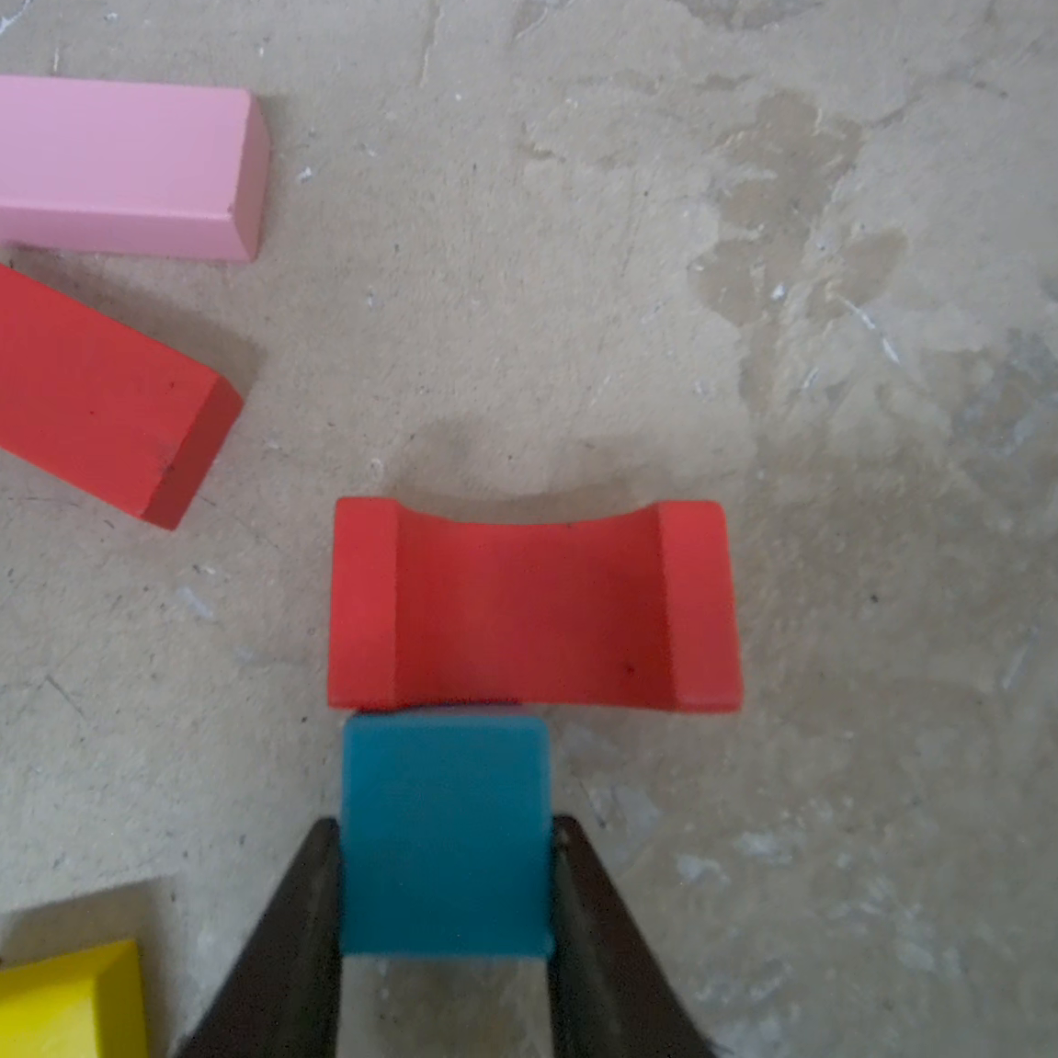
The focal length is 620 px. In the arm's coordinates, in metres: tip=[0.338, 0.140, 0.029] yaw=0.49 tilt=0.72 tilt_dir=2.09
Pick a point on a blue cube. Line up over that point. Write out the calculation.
Blue cube: at (442, 772)
Spot straight below the gripper: (430, 858)
Error right in the image ≈ 0.001 m
Error up in the image ≈ 0.013 m
Image right, in the arm's axes = (cos(yaw), sin(yaw)) = (cos(0.49), sin(0.49)) = (0.882, 0.471)
Image up, in the arm's axes = (-sin(yaw), cos(yaw)) = (-0.471, 0.882)
Move = error right × image right + error up × image up = 0.001 × (0.882, 0.471) + 0.013 × (-0.471, 0.882) = (-0.005, 0.012) m
Target = tip + move = (0.338, 0.140) + (-0.005, 0.012) = (0.333, 0.152) m
Length of the move = √((-0.005)² + 0.012²) = 0.013 m
Lined up already (within 0.02 m)? 0.013 < 0.02, so yes
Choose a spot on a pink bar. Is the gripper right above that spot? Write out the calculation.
Pink bar: at (99, 167)
Spot straight below the gripper: (430, 858)
Error right in the image ≈ -0.066 m
Error up in the image ≈ 0.118 m
Image right, in the arm's axes = (cos(yaw), sin(yaw)) = (cos(0.49), sin(0.49)) = (0.882, 0.471)
Image up, in the arm's axes = (-sin(yaw), cos(yaw)) = (-0.471, 0.882)
Move = error right × image right + error up × image up = -0.066 × (0.882, 0.471) + 0.118 × (-0.471, 0.882) = (-0.114, 0.073) m
Target = tip + move = (0.338, 0.140) + (-0.114, 0.073) = (0.224, 0.213) m
Length of the move = √((-0.114)² + 0.073²) = 0.135 m
Lined up (within 0.02 m)? 0.135 ≥ 0.02, so no
